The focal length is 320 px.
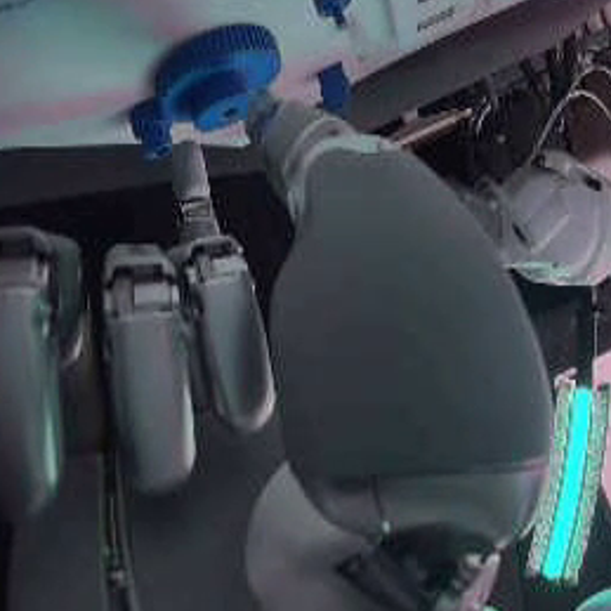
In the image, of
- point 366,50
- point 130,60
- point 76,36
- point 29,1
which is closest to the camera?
point 29,1

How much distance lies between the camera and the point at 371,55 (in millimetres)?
194

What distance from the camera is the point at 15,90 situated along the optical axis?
7.1 centimetres

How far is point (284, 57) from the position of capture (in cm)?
15.1

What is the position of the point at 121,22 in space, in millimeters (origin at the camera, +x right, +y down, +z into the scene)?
(-60, -71, 73)

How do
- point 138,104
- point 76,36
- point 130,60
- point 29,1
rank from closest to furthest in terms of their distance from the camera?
1. point 29,1
2. point 76,36
3. point 130,60
4. point 138,104

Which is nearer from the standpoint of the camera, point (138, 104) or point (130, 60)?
point (130, 60)

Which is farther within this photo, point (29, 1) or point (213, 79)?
point (213, 79)

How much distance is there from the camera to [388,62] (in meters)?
0.219

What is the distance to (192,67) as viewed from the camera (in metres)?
0.102

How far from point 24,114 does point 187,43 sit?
0.240 feet

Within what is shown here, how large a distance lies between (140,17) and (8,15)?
1.71 inches

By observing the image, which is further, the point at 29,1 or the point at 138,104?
the point at 138,104

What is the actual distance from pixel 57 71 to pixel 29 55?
0.051 ft

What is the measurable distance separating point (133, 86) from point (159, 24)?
0.124ft

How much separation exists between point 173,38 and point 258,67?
0.040m

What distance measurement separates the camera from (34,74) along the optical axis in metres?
0.070

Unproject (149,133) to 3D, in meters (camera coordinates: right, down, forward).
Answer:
(-0.077, -0.065, 0.133)

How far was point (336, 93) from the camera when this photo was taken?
0.189 meters

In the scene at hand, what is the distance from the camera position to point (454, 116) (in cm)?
132.2

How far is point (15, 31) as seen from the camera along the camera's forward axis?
5.0 centimetres

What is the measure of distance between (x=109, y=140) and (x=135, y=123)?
0.034 meters

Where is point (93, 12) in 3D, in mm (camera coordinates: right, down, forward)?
(-63, -66, 62)
